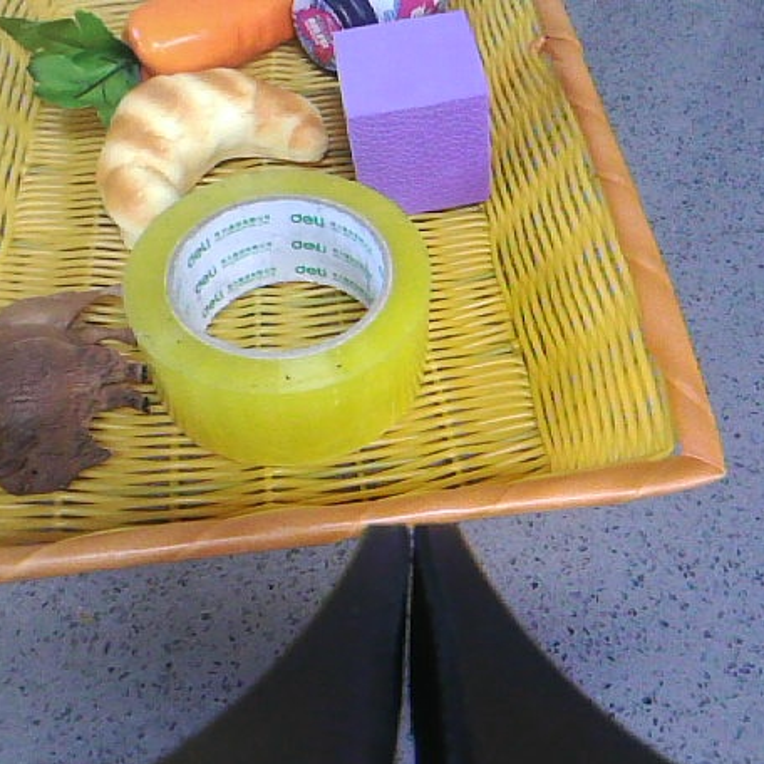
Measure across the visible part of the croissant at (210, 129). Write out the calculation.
True size ≈ 9.9 cm
Edge pixels: (98, 182), (291, 92)
Size in the image = √((291 − 98)² + (182 − 92)²) = 213 px
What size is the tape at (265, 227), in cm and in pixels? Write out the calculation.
True size ≈ 10.4 cm
Edge pixels: (126, 307), (426, 324)
Size in the image = √((426 − 126)² + (324 − 307)²) = 300 px
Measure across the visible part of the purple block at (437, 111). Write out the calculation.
True size ≈ 5.7 cm
Edge pixels: (349, 127), (487, 103)
Size in the image = √((487 − 349)² + (127 − 103)²) = 140 px
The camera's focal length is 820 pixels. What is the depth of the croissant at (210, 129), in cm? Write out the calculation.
Depth = focal length × true size / size in the image = 820 × 9.9 / 213 = 38.1 cm
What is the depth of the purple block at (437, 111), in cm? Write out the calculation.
Depth = focal length × true size / size in the image = 820 × 5.7 / 140 = 33.4 cm
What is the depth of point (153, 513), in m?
0.286
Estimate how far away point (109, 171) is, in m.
0.353
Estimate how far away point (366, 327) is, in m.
0.284
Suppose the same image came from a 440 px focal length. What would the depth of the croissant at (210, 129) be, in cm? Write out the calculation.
Depth = focal length × true size / size in the image = 440 × 9.9 / 213 = 20.5 cm
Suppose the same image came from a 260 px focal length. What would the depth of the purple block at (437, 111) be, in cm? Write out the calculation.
Depth = focal length × true size / size in the image = 260 × 5.7 / 140 = 10.6 cm
